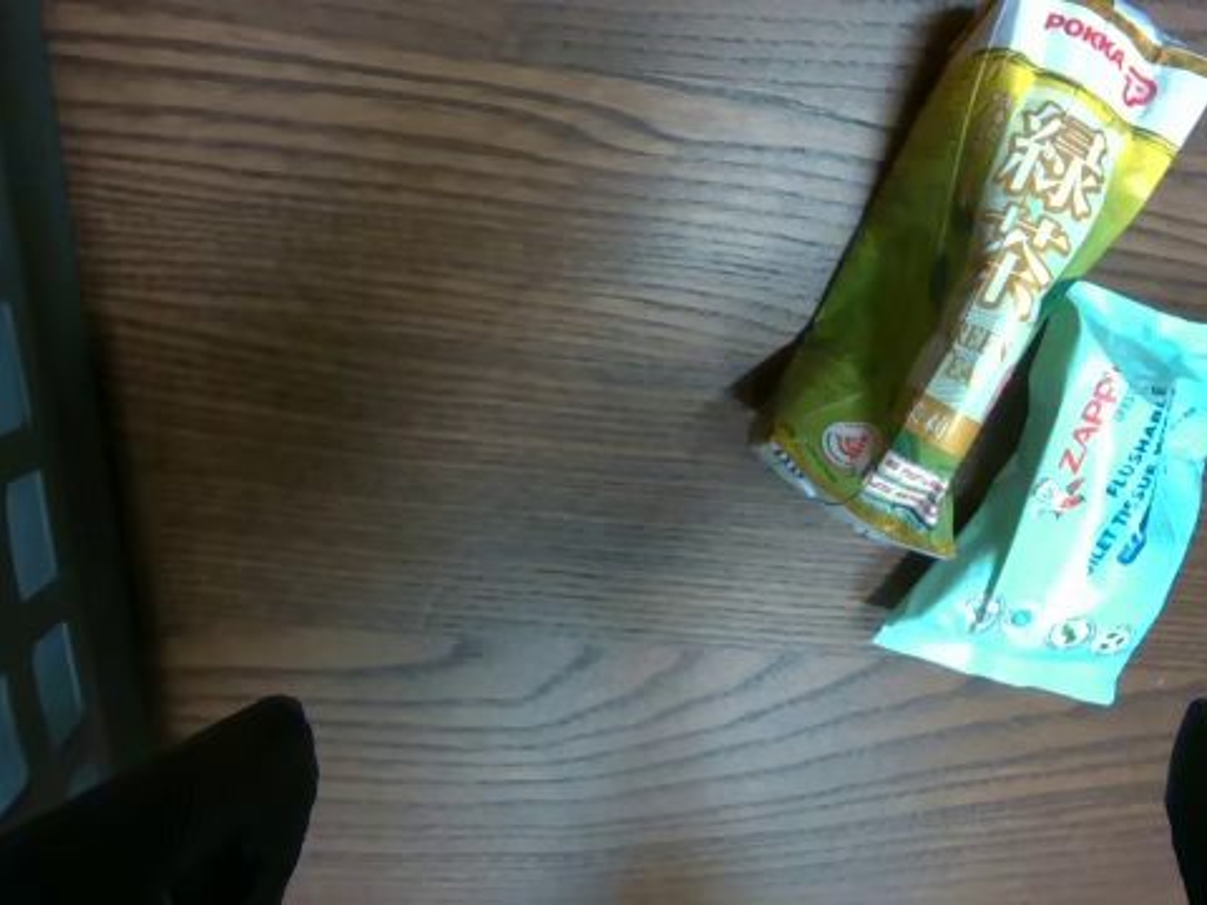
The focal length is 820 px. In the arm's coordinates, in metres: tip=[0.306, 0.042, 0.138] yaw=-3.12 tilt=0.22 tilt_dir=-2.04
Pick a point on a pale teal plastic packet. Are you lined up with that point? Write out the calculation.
Pale teal plastic packet: pixel (1029, 614)
Where the gripper would land: (671, 438)
Gap right in the picture ≈ 0.101 m
Gap up in the picture ≈ -0.046 m
Picture right, in the arm's axes = (cos(yaw), sin(yaw)) = (cos(-3.12), sin(-3.12)) = (-1.000, -0.022)
Picture up, in the arm's axes = (-sin(yaw), cos(yaw)) = (0.022, -1.000)
Move = gap right · picture right + gap up · picture up = 0.101 · (-1.000, -0.022) + (-0.046) · (0.022, -1.000) = (-0.102, 0.044) m
New position = tip + move = (0.306, 0.042) + (-0.102, 0.044) = (0.204, 0.086) m
Distance to move = √((-0.102)² + 0.044²) = 0.111 m
Lined up (within 0.02 m)? 0.111 ≥ 0.02, so no
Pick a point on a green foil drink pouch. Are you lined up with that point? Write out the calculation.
Green foil drink pouch: pixel (1067, 101)
Where the gripper would land: (671, 438)
Gap right in the picture ≈ 0.083 m
Gap up in the picture ≈ 0.085 m
Picture right, in the arm's axes = (cos(yaw), sin(yaw)) = (cos(-3.12), sin(-3.12)) = (-1.000, -0.022)
Picture up, in the arm's axes = (-sin(yaw), cos(yaw)) = (0.022, -1.000)
Move = gap right · picture right + gap up · picture up = 0.083 · (-1.000, -0.022) + 0.085 · (0.022, -1.000) = (-0.081, -0.087) m
New position = tip + move = (0.306, 0.042) + (-0.081, -0.087) = (0.225, -0.045) m
Distance to move = √((-0.081)² + (-0.087)²) = 0.119 m
Lined up (within 0.02 m)? 0.119 ≥ 0.02, so no
